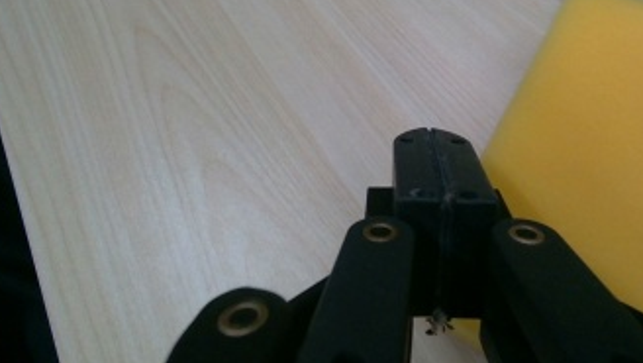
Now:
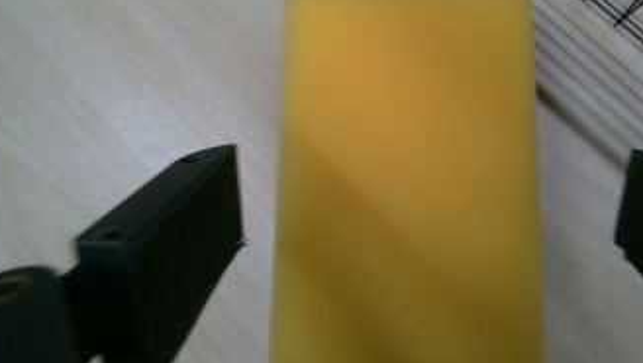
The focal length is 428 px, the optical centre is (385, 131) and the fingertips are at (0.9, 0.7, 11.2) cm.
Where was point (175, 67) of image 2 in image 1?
[383, 94]
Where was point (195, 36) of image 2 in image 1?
[389, 51]
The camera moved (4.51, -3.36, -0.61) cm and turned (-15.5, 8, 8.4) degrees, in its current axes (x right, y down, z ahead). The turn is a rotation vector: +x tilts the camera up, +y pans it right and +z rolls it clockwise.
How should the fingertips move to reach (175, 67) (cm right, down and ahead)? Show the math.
In image 1: (383, 94)
Lens distortion: small
With the camera's turn undone = (383, 94) rotated by (15.5, -8, -8.4) degrees = (306, -24)
Disparity in x = 306 - 175 = 131 px
Pixels from centre = 306 - 385 = -79 px
Depth = (focal length * move right - pixels from centre * move ahead) / disparity = (428 * 4.51 - (-79) * (-0.61)) / 131 = (1930.28 - 48.19) / 131 = 1882.09 / 131 = 14.4 cm
Right of the camera = (x - centre x) * depth / focal length = (175 - 385) * 14.4 / 428 = -7.1 cm
Down from the camera = (y - centre y) * depth / focal length = (67 - 131) * 14.4 / 428 = -2.2 cm
From the fingertips = (right, down, depth) - fingertips = (-7.1, -2.2, 14.4) - (0.9, 0.7, 11.2) = (-8.0, -2.9, 3.2) cm
If I closed now, would that point be between the fingertips? no
